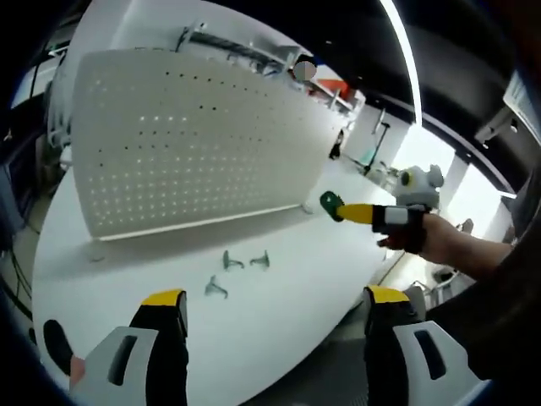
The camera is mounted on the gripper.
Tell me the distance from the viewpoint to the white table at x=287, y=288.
36.6 centimeters
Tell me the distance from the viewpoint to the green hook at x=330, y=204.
22.5 centimeters
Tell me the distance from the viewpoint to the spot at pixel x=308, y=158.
55.3 centimeters
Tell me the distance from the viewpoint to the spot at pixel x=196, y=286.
29.4 centimeters
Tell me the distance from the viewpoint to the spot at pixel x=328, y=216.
71.0 centimeters
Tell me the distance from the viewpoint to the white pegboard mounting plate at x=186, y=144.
29.2 centimeters
